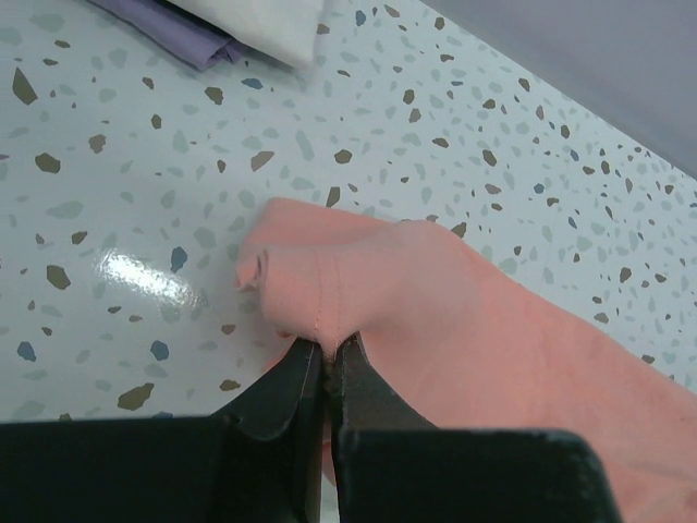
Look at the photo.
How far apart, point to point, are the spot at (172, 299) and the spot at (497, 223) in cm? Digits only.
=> 33.0
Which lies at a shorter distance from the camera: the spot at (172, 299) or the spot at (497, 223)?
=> spot at (172, 299)
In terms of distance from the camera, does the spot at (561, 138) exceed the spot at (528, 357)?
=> Yes.
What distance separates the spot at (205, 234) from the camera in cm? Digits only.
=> 35.5
